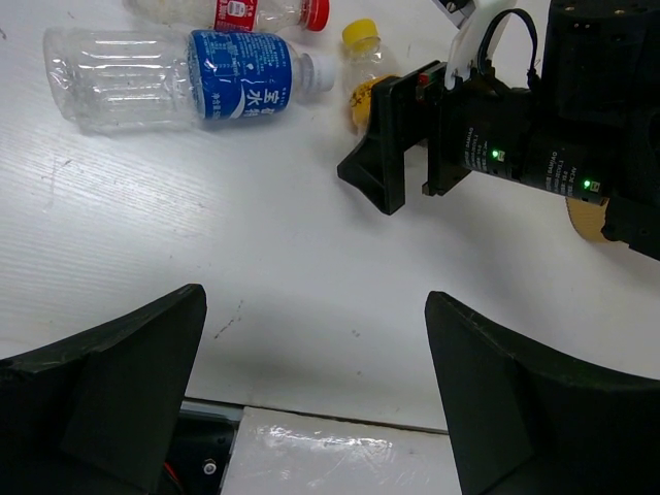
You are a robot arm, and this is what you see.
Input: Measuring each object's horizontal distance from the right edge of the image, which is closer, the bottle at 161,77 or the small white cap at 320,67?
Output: The small white cap.
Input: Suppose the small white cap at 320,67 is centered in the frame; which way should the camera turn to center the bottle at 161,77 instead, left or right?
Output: Left.
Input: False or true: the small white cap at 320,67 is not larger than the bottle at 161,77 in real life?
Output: True.
